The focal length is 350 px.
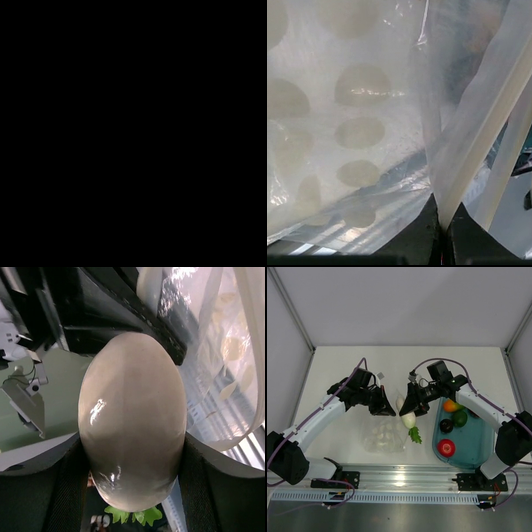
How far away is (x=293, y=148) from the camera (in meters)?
0.310

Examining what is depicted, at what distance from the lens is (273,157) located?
30.0cm

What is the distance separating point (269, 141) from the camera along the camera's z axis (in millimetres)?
295

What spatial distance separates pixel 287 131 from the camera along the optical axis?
30.5 cm

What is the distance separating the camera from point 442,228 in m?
0.102

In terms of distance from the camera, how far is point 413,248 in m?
0.082

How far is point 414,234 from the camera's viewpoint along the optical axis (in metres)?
0.093

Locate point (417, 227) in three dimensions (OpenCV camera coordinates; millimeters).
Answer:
(5, 27, 99)

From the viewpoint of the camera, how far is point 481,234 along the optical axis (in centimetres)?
9.1

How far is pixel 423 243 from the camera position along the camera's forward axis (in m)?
0.086
